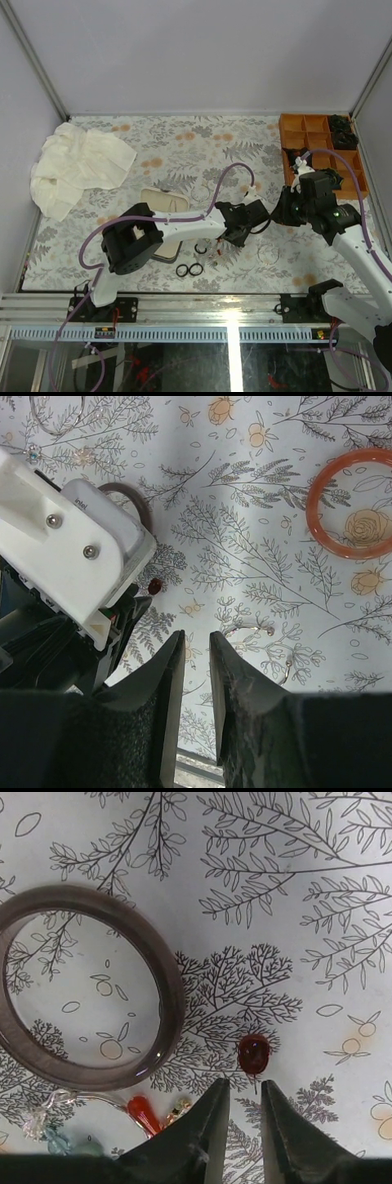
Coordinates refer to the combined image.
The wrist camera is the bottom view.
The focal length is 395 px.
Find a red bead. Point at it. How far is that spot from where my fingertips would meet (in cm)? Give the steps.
Where the fingertips would meet: at (239, 1089), depth ~ 14.9 cm
Red bead: at (252, 1052), depth ~ 15.1 cm
Ahead = object depth - fingertip depth = 15.1 - 14.9 = 0.2 cm
Right of the fingertips ~ 0.5 cm
Down from the fingertips ~ -1.4 cm
Distance = sqrt(ahead**2 + right**2 + down**2) = sqrt(0.2**2 + 0.5**2 + (-1.4)**2) = 1.5 cm
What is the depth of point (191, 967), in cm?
14.4
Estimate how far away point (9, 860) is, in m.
0.132
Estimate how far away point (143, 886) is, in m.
0.134
